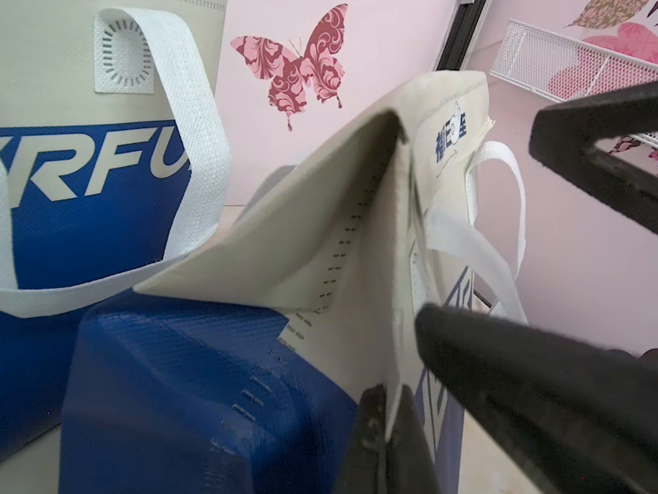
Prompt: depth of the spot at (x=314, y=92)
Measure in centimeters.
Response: 55.7 centimeters.

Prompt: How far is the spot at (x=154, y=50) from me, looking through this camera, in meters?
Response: 0.154 meters.

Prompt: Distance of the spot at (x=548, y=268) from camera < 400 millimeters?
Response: Nope.

